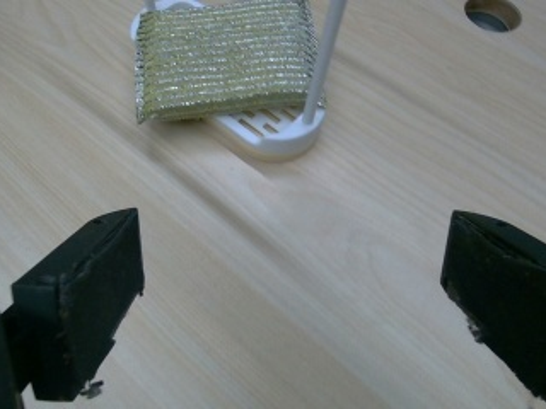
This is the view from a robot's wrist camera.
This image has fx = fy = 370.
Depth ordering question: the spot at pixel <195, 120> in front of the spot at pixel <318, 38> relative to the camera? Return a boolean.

true

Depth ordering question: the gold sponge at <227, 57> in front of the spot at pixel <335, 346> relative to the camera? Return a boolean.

false

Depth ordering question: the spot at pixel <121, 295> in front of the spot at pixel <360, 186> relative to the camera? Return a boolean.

true

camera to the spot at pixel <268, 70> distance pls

24.3 centimetres

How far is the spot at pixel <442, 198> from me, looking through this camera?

25.5 centimetres

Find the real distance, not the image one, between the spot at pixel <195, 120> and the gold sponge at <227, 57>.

5.1 centimetres

